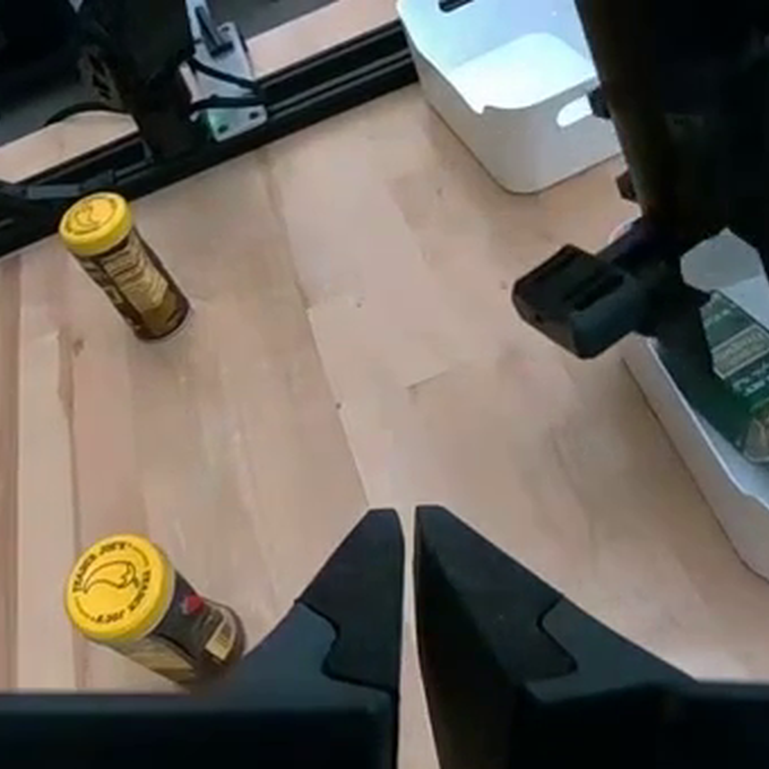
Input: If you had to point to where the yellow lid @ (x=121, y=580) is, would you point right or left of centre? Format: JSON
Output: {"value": "left"}
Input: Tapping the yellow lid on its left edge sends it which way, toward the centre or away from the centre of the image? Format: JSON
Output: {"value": "toward the centre"}
